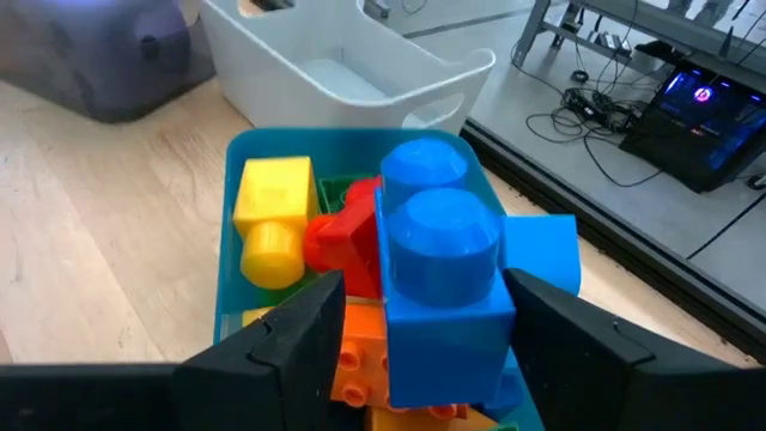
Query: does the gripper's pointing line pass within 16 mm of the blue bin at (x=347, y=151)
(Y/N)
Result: N
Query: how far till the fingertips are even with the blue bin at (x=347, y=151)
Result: about 11.6 cm
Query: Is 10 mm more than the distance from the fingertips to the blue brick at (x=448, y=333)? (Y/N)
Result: N
